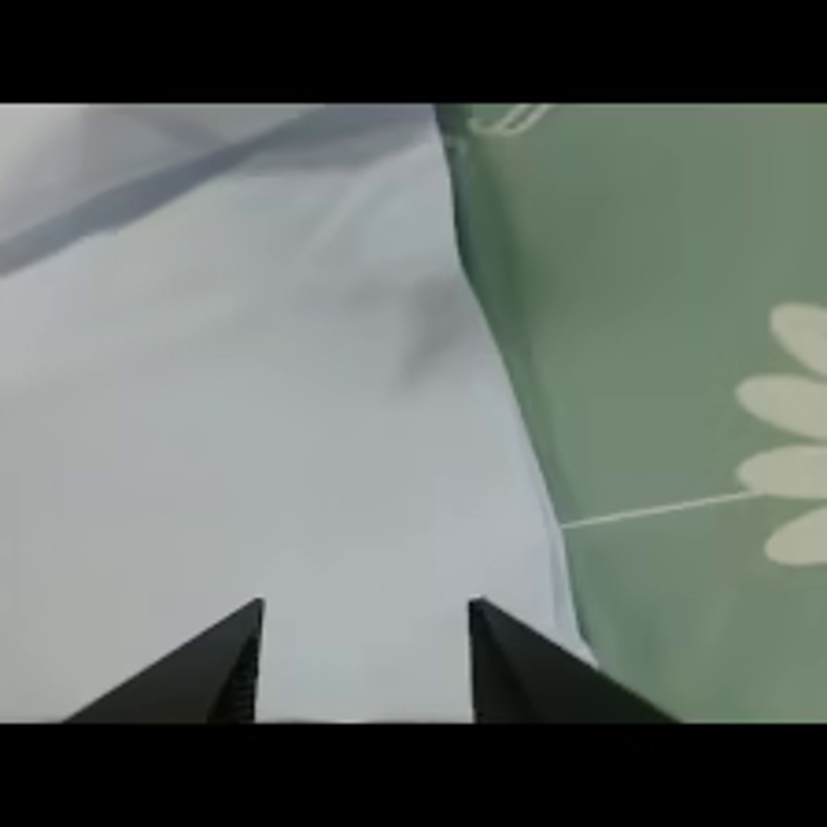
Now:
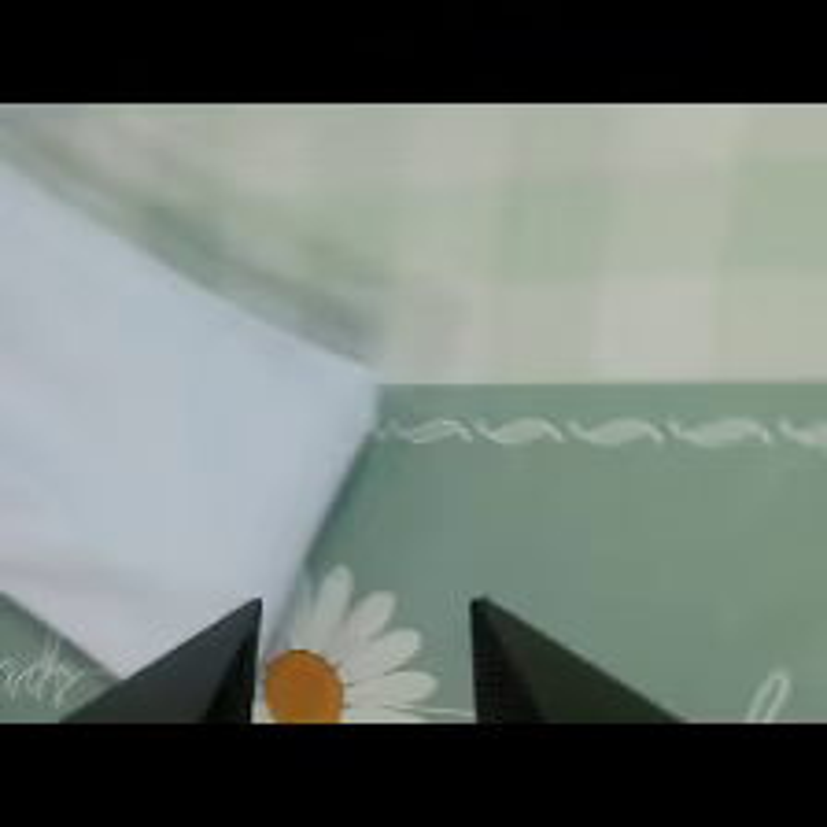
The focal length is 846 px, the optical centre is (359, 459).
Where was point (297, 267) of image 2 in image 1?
out of view
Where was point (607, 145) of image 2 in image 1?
out of view
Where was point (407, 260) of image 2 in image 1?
out of view
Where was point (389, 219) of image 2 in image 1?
out of view
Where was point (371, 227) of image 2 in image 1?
out of view
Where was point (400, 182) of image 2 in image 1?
out of view
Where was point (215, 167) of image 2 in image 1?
out of view
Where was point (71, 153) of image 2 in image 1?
out of view
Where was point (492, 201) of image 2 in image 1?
out of view
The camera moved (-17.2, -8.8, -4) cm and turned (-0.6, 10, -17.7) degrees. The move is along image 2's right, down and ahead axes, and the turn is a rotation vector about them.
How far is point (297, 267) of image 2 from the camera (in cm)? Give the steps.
Same point in image 1: out of view, so can't triangulate
Depth by eye ≈ 35.2 cm
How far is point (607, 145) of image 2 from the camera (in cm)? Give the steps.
Same point in image 1: out of view, so can't triangulate
Depth by eye ≈ 30.9 cm
